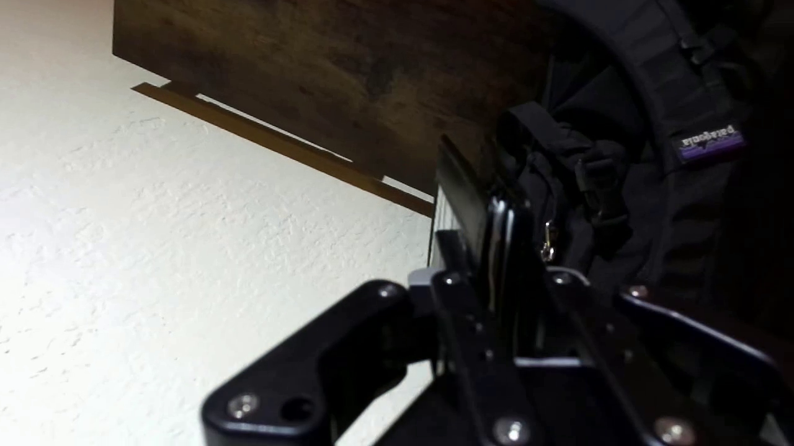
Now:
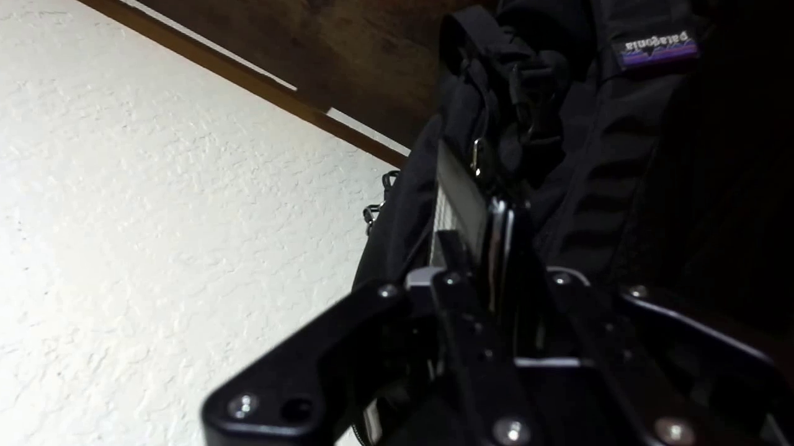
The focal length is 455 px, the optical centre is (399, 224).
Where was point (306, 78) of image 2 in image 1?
[365, 154]
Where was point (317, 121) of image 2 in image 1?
[377, 190]
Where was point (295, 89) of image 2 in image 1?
[356, 164]
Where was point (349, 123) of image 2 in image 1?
[403, 188]
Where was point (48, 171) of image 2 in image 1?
[174, 269]
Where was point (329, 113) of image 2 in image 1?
[384, 180]
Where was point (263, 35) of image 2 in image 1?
[327, 121]
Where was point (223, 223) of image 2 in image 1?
[316, 300]
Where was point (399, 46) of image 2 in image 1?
[449, 122]
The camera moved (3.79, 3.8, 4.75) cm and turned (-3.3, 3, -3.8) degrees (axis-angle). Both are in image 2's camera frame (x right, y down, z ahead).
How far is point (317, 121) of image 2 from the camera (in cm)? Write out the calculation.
Same point in image 1: (377, 190)
Lens distortion: small
Corrected for the turn = (377, 190) rotated by (3.3, -3, 3.8) degrees = (356, 161)
Disparity in y = 161 - 121 = 40 px
Pixels from centre = 161 - 224 = -63 px
Depth = (focal length * move down - pixels from centre * move ahead) / disparity = (455 * 3.8 - (-63) * 4.75) / 40 = (1729 - (-299.25)) / 40 = 2028.25 / 40 = 50.7 cm
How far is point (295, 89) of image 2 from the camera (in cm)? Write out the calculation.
Same point in image 1: (356, 164)
Lens distortion: small
Corrected for the turn = (356, 164) rotated by (3.3, -3, 3.8) degrees = (336, 133)
Disparity in y = 133 - 89 = 44 px
Pixels from centre = 133 - 224 = -91 px
Depth = (focal length * move down - pixels from centre * move ahead) / disparity = (455 * 3.8 - (-91) * 4.75) / 44 = (1729 - (-432.25)) / 44 = 2161.25 / 44 = 49.1 cm
